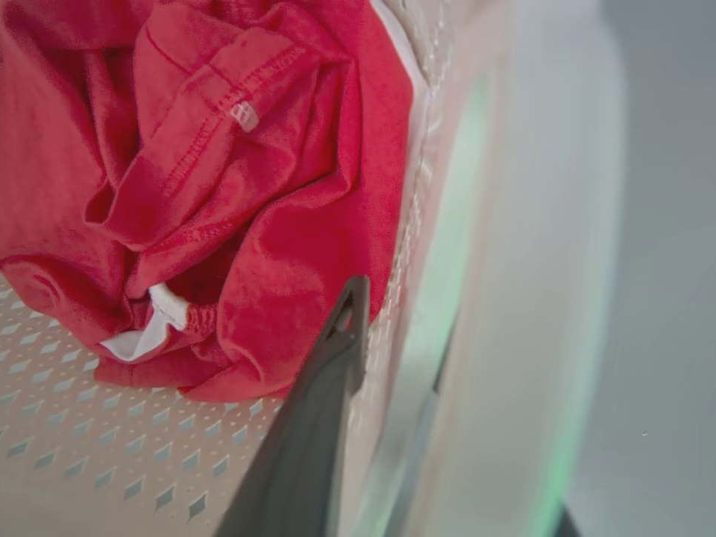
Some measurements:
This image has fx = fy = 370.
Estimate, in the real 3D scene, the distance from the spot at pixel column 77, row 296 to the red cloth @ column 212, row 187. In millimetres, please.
80 mm
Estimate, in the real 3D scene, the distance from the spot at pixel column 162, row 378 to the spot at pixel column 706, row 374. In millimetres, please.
269 mm
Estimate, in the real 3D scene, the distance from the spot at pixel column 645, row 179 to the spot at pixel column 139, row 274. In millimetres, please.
224 mm
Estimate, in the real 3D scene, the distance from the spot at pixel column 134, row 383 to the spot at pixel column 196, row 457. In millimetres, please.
46 mm
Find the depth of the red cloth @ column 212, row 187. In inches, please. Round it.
6 in
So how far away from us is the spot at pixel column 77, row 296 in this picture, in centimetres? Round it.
16 cm
